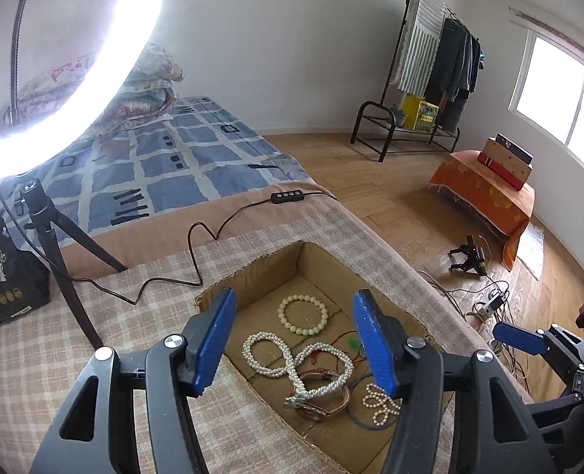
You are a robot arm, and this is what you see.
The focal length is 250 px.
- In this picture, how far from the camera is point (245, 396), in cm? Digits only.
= 21.8
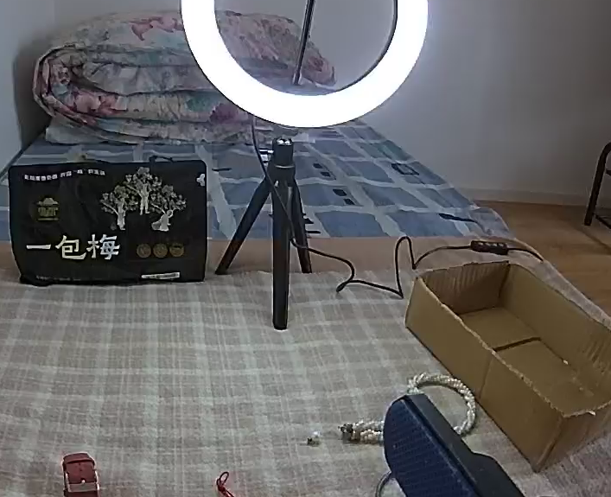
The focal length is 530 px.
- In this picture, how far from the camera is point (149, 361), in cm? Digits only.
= 48.6
